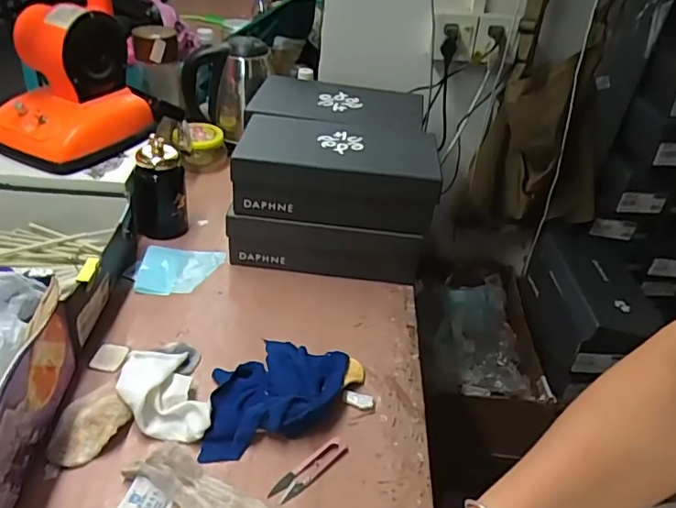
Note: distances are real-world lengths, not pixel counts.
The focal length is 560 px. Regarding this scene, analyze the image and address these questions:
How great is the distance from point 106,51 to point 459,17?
2.108 ft

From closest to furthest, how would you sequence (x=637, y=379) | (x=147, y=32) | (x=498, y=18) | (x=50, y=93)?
(x=637, y=379), (x=50, y=93), (x=147, y=32), (x=498, y=18)

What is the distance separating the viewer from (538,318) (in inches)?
46.12

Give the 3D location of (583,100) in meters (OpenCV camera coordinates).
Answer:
(0.497, -0.310, 1.120)

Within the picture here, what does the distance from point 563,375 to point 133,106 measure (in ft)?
3.043

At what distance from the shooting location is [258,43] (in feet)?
3.517

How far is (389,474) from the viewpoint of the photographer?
2.029 feet

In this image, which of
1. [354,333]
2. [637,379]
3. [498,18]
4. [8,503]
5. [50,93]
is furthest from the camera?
[498,18]

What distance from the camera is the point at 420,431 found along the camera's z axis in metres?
0.667

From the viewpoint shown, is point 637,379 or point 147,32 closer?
point 637,379

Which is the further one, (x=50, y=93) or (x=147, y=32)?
(x=147, y=32)

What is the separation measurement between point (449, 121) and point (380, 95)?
0.162 meters

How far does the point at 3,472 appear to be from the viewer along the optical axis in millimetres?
506

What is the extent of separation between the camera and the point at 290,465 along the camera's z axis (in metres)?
0.617

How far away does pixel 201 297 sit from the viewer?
80.6 cm

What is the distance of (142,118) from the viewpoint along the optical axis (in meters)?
0.934

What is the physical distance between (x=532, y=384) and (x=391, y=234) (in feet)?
1.834

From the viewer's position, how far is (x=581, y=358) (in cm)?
103.8

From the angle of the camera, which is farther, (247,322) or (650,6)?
(650,6)

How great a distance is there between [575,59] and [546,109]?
0.105 m

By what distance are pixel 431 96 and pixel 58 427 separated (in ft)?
2.875

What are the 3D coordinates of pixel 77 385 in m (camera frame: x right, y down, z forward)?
(-0.319, 0.161, 0.680)

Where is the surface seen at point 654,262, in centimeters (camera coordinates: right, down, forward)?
(75.2, 2.1, 131.9)
